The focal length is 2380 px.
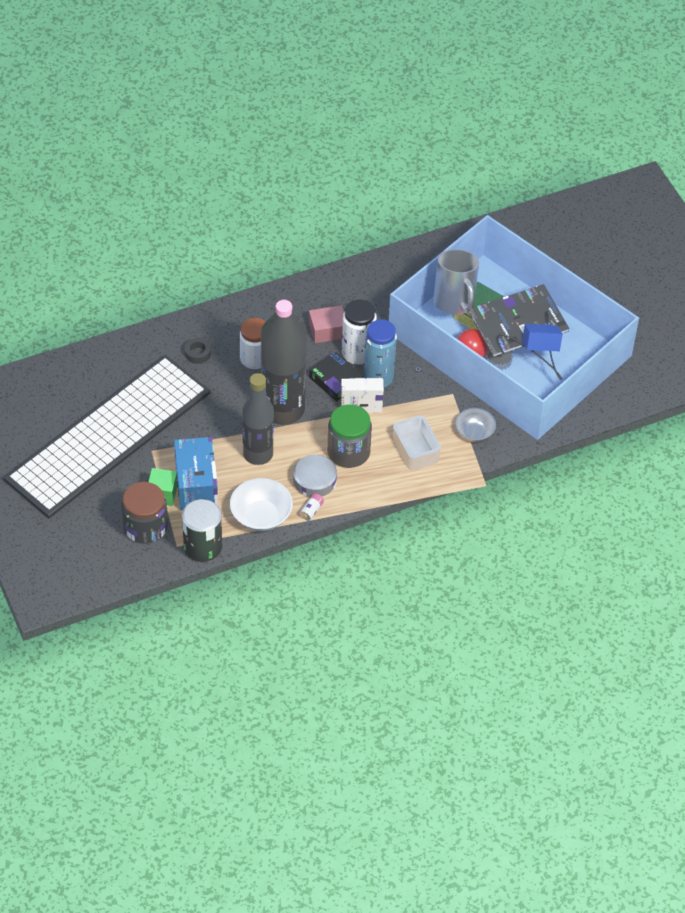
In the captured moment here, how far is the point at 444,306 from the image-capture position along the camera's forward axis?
4778 mm

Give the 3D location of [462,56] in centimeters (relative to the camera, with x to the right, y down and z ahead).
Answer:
(32.7, -109.2, 648.1)

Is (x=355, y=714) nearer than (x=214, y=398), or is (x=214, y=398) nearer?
(x=214, y=398)

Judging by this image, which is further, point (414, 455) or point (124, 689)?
point (124, 689)

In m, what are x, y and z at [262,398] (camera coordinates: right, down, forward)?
(-0.152, -0.109, 4.517)

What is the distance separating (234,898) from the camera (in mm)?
4952

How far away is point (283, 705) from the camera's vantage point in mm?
5234

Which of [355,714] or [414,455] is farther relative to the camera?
[355,714]

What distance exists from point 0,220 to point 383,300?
1526 millimetres

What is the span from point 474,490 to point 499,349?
0.918 m

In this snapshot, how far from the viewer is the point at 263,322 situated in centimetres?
474.7

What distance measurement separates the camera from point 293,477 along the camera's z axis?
4.609m

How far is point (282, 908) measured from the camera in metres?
4.941

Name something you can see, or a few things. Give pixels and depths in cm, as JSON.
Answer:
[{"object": "book", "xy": [515, 317], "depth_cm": 477.3}, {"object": "block", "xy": [541, 337], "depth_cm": 470.0}]

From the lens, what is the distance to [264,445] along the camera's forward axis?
4610mm

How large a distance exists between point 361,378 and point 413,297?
0.217 metres

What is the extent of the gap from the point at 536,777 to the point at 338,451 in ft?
3.207

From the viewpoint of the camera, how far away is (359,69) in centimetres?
644.2
